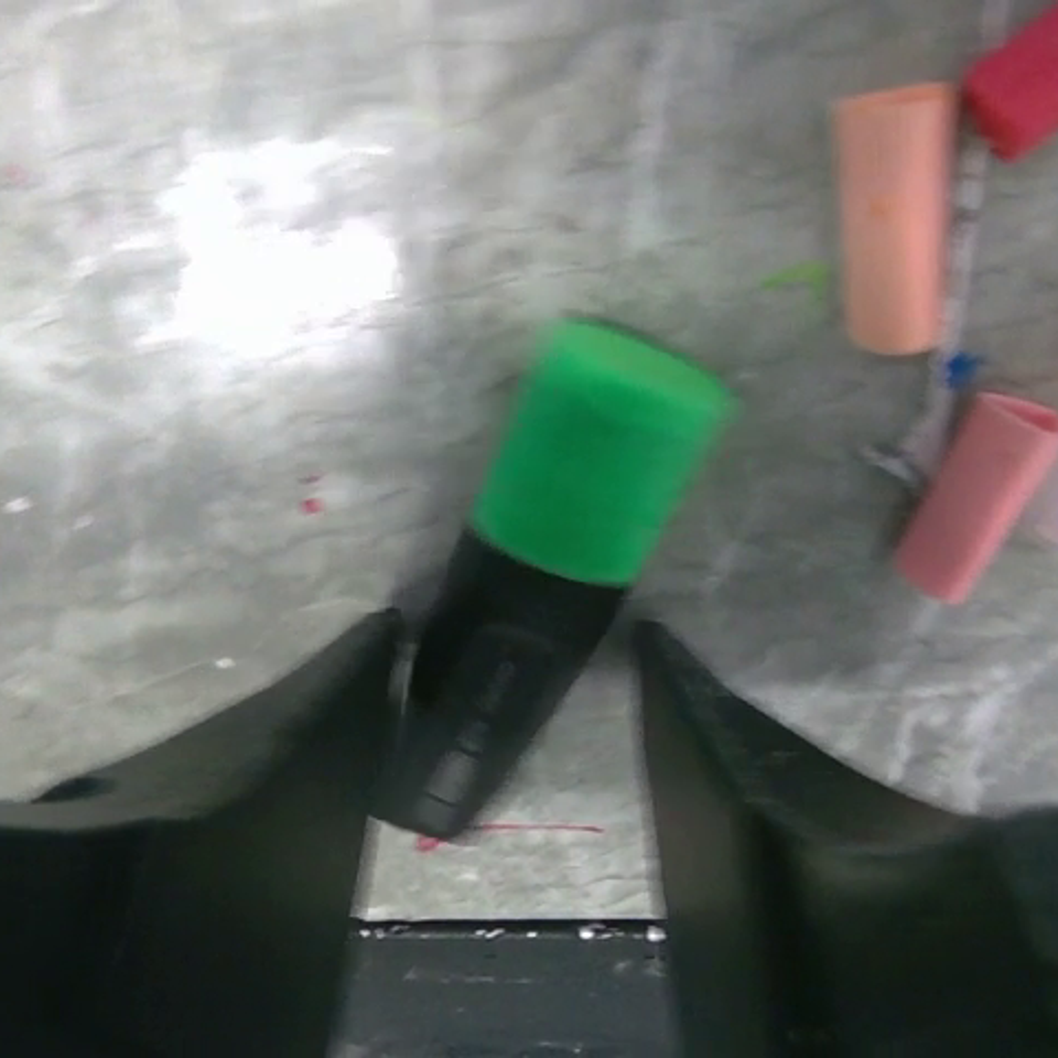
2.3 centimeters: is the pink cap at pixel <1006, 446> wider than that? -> Nope
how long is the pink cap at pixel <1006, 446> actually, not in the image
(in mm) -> About 31 millimeters
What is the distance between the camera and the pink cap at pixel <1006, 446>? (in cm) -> About 11.8 centimeters
